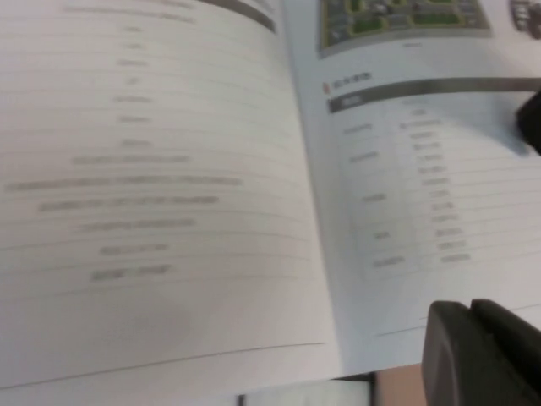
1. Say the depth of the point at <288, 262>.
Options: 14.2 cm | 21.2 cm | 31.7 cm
21.2 cm
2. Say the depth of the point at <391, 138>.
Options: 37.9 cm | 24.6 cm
24.6 cm
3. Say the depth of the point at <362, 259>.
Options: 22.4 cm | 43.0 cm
22.4 cm
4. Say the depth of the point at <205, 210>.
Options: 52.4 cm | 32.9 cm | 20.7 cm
20.7 cm
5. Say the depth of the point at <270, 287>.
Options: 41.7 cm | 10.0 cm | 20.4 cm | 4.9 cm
20.4 cm
